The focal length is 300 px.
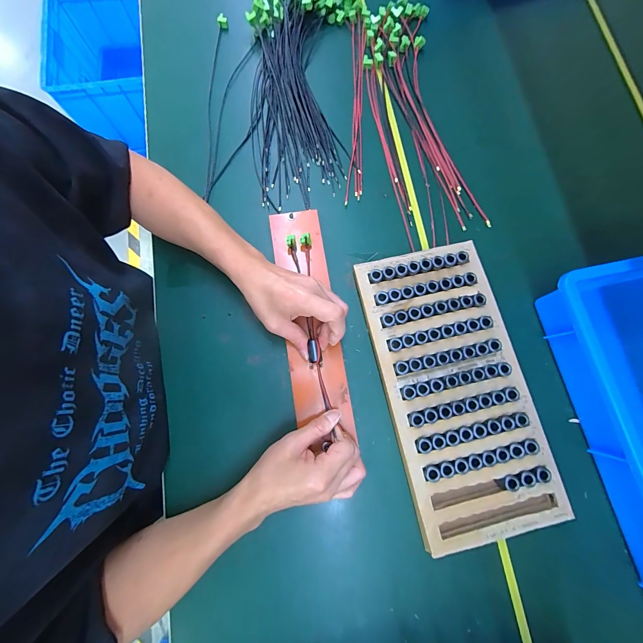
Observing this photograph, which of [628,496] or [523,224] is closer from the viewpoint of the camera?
[628,496]

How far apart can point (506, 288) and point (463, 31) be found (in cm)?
49.3

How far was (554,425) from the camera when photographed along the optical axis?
0.395 meters

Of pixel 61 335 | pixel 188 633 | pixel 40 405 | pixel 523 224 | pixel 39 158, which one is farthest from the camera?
pixel 523 224

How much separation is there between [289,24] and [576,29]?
526 millimetres

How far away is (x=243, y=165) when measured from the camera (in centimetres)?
45.6

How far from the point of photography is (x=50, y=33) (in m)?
0.840

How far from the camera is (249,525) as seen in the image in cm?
32.0

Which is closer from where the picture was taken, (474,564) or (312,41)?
(474,564)

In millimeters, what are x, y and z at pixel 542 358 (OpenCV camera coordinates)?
(309, 52, 415)

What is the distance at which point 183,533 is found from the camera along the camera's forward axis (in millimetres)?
310

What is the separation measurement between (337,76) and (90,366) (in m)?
0.566

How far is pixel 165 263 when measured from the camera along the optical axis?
0.416m

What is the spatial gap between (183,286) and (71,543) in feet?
0.950

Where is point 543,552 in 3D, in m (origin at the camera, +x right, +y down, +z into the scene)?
(0.279, 0.290, 0.373)

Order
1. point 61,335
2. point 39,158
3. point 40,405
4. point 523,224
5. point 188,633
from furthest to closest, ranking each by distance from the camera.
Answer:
1. point 523,224
2. point 188,633
3. point 39,158
4. point 61,335
5. point 40,405

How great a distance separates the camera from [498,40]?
0.557m

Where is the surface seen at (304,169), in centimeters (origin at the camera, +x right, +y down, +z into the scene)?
(-2.6, -23.6, 46.2)

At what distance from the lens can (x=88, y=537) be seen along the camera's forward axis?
248mm

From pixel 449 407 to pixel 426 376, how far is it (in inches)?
1.76

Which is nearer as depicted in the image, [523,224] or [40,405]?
[40,405]

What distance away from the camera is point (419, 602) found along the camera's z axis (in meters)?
0.342

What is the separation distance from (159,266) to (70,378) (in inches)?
8.79
